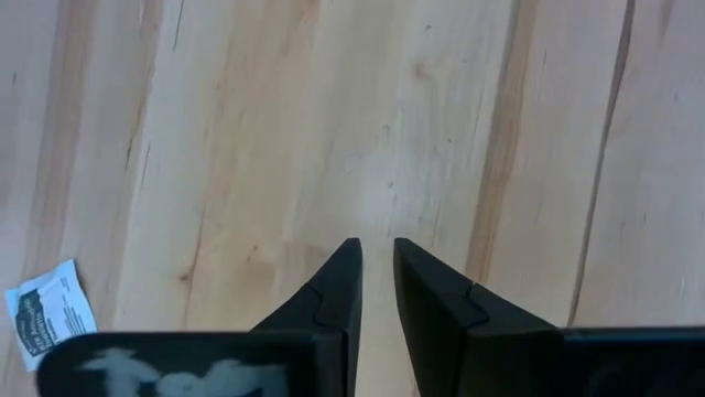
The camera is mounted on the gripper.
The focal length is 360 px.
- I'd like to know which is nearer the camera: the spot at pixel (x=101, y=291) or the spot at pixel (x=522, y=62).
A. the spot at pixel (x=101, y=291) B. the spot at pixel (x=522, y=62)
- B
- I'd like to know which is nearer the camera: the spot at pixel (x=396, y=17) or the spot at pixel (x=655, y=245).
A. the spot at pixel (x=396, y=17) B. the spot at pixel (x=655, y=245)
- B
- I'd like to know which is nearer the camera: the spot at pixel (x=682, y=323) or the spot at pixel (x=207, y=280).
A. the spot at pixel (x=682, y=323) B. the spot at pixel (x=207, y=280)
- A
- Estimate the distance between the camera and the spot at pixel (x=648, y=33).
A. 66cm B. 14cm C. 31cm D. 7cm
- B
- Compute the norm of the vector from the spot at pixel (x=522, y=62) to the spot at pixel (x=101, y=291).
A. 11cm B. 24cm
- B
